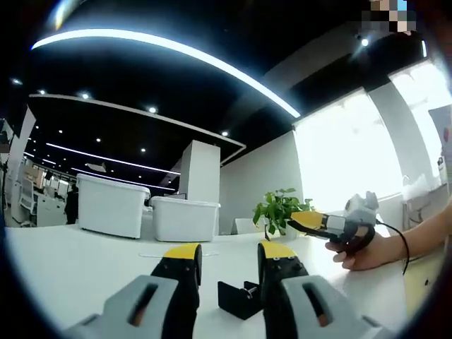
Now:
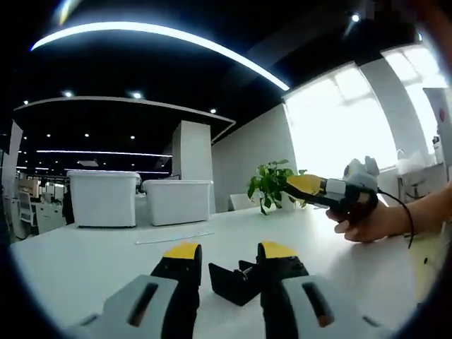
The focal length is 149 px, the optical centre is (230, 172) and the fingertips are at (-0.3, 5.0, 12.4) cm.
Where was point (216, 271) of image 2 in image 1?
[224, 288]
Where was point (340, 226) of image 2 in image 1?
[338, 256]
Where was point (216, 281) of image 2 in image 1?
[222, 297]
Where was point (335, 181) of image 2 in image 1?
[335, 217]
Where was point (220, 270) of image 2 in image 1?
[227, 287]
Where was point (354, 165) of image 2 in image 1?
[355, 200]
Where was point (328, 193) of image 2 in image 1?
[329, 228]
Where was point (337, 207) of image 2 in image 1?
[336, 239]
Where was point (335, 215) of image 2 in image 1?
[334, 245]
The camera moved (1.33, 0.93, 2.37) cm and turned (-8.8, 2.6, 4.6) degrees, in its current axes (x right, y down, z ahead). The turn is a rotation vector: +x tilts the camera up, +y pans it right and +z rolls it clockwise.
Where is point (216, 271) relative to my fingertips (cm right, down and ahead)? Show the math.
In image 1: (224, 288)
Lens distortion: too large to triangulate
Depth by eye ≈ 13.9 cm
Right of the camera ≈ -1.5 cm
Down from the camera ≈ 10.9 cm
Offset = (right, down, depth) - fingertips = (-1.5, 10.9, 13.9) - (-0.3, 5.0, 12.4) = (-1.2, 5.9, 1.5) cm
Between the fingers? no
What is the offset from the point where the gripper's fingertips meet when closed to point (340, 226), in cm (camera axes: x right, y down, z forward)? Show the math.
In image 1: (338, 256)
Lens distortion: too large to triangulate
Depth by eye ≈ 21.2 cm
Right of the camera ≈ 20.7 cm
Down from the camera ≈ 10.2 cm
Offset = (right, down, depth) - fingertips = (20.7, 10.2, 21.2) - (-0.3, 5.0, 12.4) = (21.0, 5.2, 8.8) cm
Between the fingers? no
